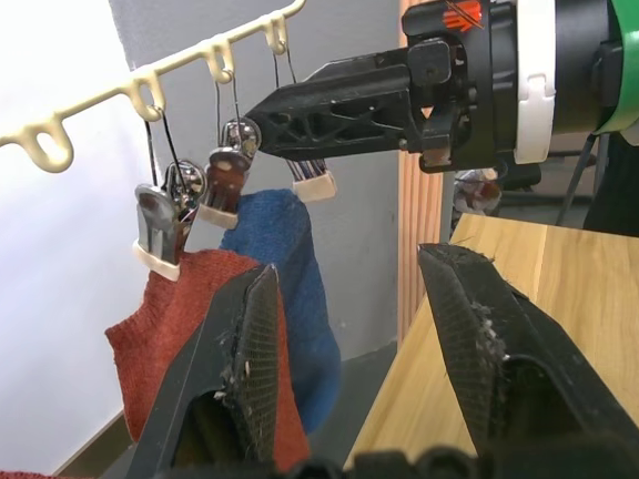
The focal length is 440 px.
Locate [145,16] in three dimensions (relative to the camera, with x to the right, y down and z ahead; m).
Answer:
(-0.300, -0.386, 0.751)

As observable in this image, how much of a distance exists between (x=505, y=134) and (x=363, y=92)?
0.05m

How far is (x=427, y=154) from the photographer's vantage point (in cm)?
15.9

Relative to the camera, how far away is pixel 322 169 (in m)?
0.19

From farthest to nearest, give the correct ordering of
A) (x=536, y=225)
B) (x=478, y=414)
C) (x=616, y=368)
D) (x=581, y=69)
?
(x=536, y=225)
(x=616, y=368)
(x=581, y=69)
(x=478, y=414)

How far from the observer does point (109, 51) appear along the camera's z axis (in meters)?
0.82

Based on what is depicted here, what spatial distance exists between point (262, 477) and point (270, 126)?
12.7 cm

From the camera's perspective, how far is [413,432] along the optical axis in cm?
27.6

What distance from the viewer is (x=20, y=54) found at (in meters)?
0.71

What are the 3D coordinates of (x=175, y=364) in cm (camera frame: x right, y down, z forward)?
(-2.4, 2.1, 7.2)

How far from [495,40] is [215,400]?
134 mm

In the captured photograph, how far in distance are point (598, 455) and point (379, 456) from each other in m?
0.03

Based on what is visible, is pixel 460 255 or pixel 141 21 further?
pixel 141 21

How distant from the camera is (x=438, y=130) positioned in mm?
147

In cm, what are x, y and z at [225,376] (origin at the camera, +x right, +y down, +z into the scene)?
(-1.4, 2.1, 6.6)

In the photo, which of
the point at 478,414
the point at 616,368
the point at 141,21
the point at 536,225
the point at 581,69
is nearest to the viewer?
the point at 478,414

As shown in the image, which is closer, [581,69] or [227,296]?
[227,296]

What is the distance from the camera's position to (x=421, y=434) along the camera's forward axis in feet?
0.90

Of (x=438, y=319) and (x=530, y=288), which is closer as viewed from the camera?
(x=438, y=319)

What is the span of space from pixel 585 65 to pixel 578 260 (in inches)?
13.92

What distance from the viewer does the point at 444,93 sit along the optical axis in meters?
0.15

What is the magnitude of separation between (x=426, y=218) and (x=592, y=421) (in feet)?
1.36

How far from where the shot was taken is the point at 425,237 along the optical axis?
0.47 m
